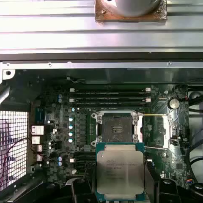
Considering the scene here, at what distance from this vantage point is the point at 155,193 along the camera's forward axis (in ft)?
0.356

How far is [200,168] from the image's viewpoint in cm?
32.7

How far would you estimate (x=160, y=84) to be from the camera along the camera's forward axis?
0.336 meters

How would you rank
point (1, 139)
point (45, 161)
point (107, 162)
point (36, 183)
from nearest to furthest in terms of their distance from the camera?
point (107, 162) → point (1, 139) → point (36, 183) → point (45, 161)

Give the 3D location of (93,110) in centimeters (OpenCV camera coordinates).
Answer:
(-1.5, 1.8, 33.9)

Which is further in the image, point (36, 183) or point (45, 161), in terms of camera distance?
point (45, 161)

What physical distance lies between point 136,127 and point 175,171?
115 millimetres

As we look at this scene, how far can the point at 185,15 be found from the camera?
1.157 ft

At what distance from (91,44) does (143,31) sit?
11.4 cm

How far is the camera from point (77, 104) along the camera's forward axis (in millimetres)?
340

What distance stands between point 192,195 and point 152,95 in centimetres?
24.8

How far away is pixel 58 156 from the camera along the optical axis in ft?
1.096

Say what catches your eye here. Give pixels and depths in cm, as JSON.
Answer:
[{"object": "cpu", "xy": [119, 171], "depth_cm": 15.0}]

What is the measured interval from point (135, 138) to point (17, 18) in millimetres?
362

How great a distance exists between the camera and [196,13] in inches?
13.81

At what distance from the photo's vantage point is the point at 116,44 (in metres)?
0.358

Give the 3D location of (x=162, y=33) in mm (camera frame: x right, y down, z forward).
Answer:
(132, -146, 354)

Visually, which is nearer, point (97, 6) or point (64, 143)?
point (64, 143)
